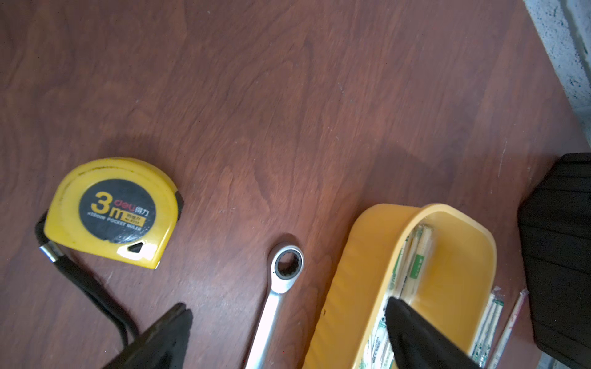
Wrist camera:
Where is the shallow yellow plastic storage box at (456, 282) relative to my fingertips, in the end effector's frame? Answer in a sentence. Shift 0.193 m right, 0.115 m down and 0.107 m forward.
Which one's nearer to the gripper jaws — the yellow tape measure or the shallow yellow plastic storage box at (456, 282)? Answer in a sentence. The yellow tape measure — that one's closer.
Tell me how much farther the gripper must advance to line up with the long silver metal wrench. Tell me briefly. Around 0.069 m forward.
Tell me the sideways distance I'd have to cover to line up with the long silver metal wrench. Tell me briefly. 0.007 m left.
